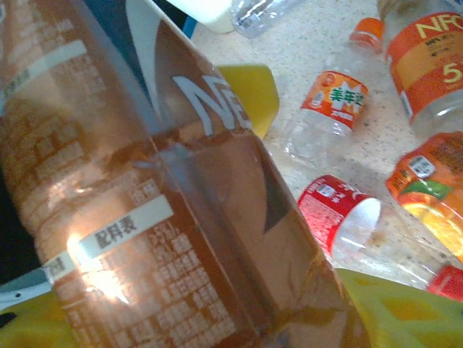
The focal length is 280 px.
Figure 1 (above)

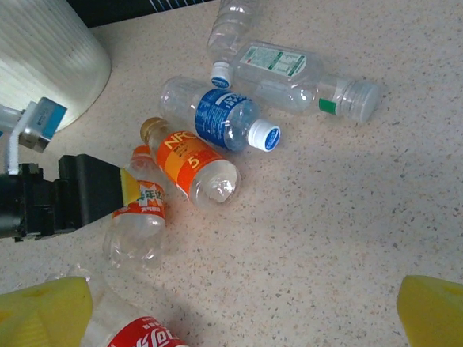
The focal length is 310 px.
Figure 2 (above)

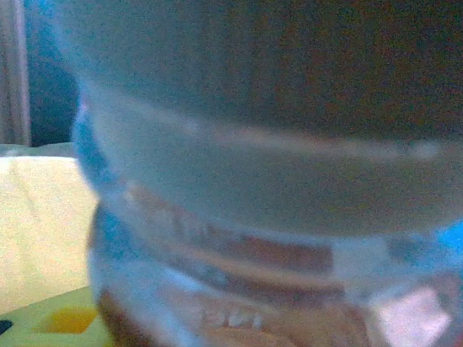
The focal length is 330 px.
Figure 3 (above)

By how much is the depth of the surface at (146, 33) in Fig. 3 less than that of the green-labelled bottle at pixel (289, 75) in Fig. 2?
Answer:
17.9 centimetres
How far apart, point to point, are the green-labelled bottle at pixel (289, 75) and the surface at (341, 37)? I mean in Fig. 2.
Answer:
13.7 centimetres
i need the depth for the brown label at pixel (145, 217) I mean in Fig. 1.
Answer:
5.5 centimetres
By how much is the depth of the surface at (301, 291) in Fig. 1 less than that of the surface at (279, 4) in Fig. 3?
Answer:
7.4 centimetres
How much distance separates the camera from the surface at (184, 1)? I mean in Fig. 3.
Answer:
13.6 centimetres
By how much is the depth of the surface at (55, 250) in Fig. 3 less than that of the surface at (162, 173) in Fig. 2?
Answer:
12.9 centimetres
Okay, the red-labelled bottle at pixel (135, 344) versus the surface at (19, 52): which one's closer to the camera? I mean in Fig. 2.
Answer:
The red-labelled bottle at pixel (135, 344)
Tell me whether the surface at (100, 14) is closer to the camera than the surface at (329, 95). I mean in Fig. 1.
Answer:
Yes
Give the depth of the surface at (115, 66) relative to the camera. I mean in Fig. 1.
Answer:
5.9 centimetres
